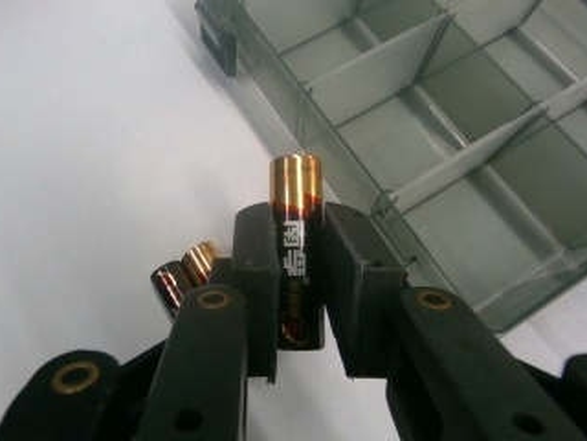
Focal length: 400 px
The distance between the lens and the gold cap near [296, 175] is 10.2 centimeters.
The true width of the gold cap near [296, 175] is 1.3 centimeters.
